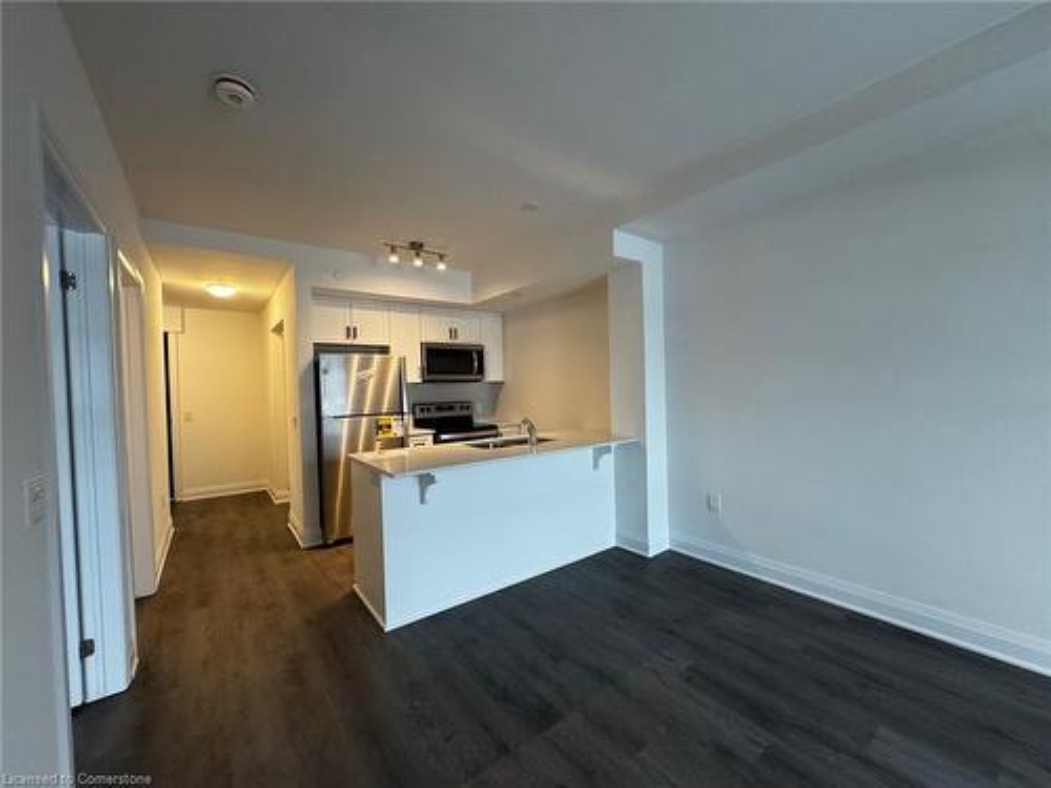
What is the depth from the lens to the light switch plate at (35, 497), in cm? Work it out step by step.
Edges: (35, 475), (34, 525)
Actual size across the line of sight ≈ 12.7 cm
Size in pixels = √((35 − 34)² + (525 − 475)²) = 50 px
Focal length ≈ 440 px
Distance from the camera = focal length × actual size / size in pixels = 440 × 12.7 / 50 = 111.8 cm
